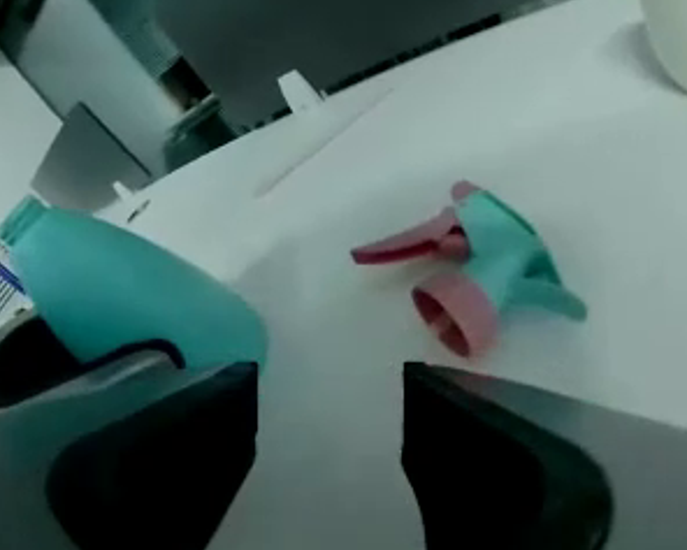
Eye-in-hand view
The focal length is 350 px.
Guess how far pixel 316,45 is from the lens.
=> Roughly 13.5 inches
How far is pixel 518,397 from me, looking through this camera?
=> Roughly 2.9 inches
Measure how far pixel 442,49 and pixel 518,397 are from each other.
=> Roughly 14.4 inches
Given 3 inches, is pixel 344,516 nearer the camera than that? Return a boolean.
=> False
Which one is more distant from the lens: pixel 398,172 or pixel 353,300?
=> Pixel 398,172
